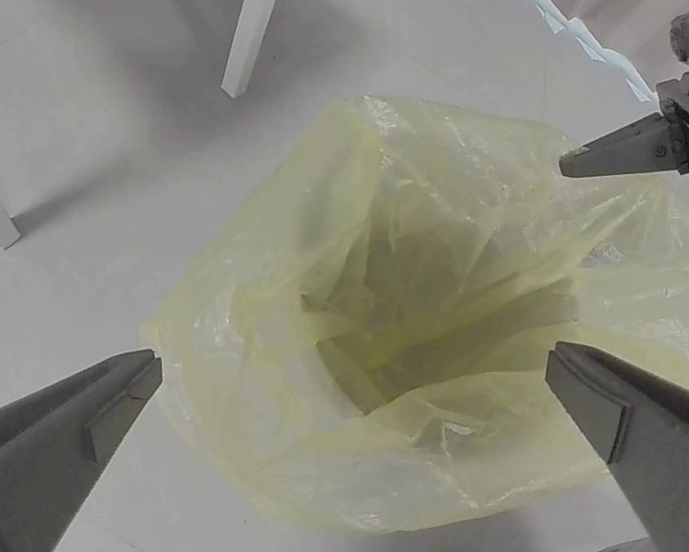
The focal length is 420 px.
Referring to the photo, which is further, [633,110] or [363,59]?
[633,110]

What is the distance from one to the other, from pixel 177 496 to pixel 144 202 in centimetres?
29.5

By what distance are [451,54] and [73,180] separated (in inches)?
28.25

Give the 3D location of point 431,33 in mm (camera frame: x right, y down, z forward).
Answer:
(185, -485, 757)

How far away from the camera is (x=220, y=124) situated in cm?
49.9

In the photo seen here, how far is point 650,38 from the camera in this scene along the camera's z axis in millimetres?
1021

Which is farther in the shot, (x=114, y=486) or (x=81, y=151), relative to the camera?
(x=81, y=151)

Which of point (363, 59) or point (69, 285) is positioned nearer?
point (69, 285)

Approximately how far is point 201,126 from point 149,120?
0.216 ft

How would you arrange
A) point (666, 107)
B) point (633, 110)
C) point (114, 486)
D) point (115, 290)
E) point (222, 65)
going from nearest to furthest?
point (666, 107) < point (114, 486) < point (115, 290) < point (222, 65) < point (633, 110)

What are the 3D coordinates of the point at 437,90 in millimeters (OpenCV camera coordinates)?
(171, -324, 695)

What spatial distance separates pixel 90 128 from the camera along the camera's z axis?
1.402 feet

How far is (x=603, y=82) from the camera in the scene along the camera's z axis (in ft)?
3.383

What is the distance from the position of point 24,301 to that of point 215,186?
0.781 ft

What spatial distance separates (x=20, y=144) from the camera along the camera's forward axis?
387mm

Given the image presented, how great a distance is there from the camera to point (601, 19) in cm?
102.9

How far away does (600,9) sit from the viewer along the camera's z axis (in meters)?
1.009

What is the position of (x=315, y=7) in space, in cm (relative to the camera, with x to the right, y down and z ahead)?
(-5.2, -46.9, 64.6)

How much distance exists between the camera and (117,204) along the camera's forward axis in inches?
16.55

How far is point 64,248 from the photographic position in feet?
1.265

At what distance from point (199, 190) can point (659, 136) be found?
0.438 meters

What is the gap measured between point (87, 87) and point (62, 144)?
9.0 cm

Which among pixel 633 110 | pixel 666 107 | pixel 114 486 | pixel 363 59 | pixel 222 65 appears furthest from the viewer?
pixel 633 110
